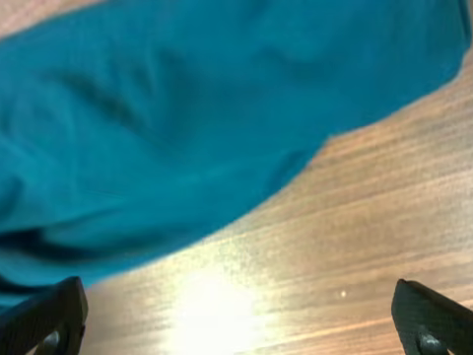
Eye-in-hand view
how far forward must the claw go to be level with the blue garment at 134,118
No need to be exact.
Approximately 14 centimetres.
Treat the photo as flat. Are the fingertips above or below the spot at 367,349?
In the photo, the fingertips are above the spot at 367,349.
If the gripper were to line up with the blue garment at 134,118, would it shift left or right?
Left, judging by the image.
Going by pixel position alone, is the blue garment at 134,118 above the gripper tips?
Yes.
